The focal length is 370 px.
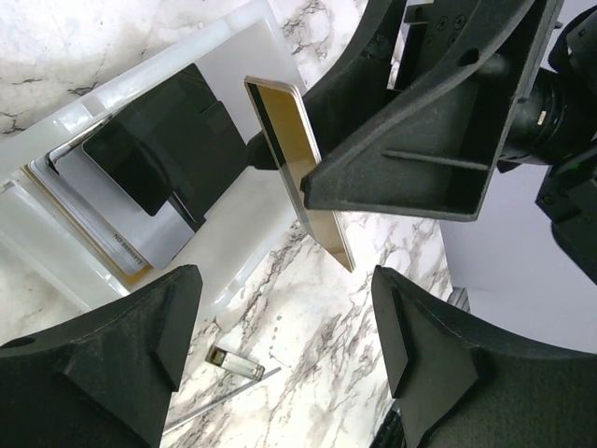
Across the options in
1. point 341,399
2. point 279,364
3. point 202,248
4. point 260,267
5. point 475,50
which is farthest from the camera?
point 341,399

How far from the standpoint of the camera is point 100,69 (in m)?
0.22

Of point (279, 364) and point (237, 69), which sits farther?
point (279, 364)

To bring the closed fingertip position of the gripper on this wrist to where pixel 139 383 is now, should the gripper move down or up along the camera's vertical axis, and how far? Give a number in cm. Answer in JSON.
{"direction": "down", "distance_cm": 2.1}

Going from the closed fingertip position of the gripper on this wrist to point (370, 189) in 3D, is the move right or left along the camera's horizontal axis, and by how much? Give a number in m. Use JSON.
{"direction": "right", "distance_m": 0.034}

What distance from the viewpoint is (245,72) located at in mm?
302

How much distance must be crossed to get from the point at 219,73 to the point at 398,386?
0.26m

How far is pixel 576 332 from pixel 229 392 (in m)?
0.63

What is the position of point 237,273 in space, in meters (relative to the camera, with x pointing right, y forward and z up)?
(-0.038, 0.215, -0.026)

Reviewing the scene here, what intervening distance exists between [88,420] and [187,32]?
266mm

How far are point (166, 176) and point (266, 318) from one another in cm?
16.1

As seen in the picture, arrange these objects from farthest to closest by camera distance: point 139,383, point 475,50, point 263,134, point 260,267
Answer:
1. point 260,267
2. point 263,134
3. point 475,50
4. point 139,383

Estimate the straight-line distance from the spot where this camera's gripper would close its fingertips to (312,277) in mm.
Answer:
236

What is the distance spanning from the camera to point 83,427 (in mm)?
71

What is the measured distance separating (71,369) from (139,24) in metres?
0.24

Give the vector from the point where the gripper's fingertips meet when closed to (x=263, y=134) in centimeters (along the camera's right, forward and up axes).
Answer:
(-1.1, 2.5, 6.4)

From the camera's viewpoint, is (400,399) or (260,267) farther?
(260,267)

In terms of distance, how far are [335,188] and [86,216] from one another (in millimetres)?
165

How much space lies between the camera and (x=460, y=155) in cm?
16.1

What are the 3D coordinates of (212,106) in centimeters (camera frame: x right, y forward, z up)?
(-6.5, 26.5, 8.8)

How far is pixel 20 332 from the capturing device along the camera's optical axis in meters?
0.20

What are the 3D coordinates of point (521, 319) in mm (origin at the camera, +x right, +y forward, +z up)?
(414, 681, -171)

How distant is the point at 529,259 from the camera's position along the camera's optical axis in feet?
1.99

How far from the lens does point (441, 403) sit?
0.259 ft

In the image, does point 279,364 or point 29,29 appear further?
point 279,364

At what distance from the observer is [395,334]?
11.7 cm

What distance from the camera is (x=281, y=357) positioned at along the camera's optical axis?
35.3cm
